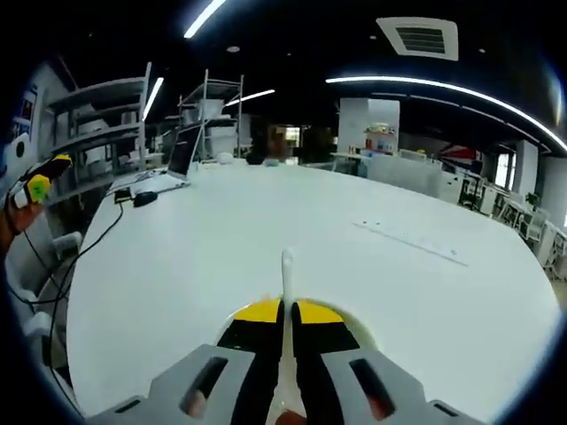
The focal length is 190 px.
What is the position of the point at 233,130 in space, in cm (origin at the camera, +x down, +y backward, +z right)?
(-120.8, -245.0, -78.5)

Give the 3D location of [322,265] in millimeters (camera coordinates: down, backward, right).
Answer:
(78, -272, 53)

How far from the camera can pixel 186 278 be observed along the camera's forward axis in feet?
0.74

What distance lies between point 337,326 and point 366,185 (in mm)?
812

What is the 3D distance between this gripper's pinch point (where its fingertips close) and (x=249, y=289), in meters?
0.12

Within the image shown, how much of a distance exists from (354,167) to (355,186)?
158.98 inches

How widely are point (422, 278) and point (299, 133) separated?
5566 millimetres

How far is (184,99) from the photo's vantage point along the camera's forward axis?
2.49 m

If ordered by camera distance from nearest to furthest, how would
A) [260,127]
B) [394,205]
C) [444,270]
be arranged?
[444,270] < [394,205] < [260,127]

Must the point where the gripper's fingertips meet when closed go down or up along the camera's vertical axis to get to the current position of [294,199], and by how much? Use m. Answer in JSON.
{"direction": "up", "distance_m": 0.097}

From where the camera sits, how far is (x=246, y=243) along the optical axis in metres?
0.32

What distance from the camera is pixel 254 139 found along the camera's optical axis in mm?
5190

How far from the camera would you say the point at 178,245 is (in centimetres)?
29.7

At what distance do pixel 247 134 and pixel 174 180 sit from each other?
4997 mm

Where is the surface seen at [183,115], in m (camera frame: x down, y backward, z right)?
(-1.783, -2.676, -1.881)

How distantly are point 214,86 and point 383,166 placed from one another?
2.51 meters

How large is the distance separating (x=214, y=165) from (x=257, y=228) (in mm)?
1065

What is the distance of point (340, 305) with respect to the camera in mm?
198

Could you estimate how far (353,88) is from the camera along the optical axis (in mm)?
3849

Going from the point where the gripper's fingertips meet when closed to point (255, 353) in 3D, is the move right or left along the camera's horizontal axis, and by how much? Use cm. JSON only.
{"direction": "left", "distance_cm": 2.3}

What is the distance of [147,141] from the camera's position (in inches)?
176.16

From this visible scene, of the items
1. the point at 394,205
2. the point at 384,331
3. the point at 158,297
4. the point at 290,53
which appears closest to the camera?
the point at 384,331

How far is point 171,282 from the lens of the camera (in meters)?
0.21

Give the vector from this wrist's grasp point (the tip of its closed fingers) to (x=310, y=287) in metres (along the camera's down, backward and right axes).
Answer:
(0.040, -0.100, 0.018)

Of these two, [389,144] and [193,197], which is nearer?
[193,197]

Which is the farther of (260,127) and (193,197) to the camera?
(260,127)
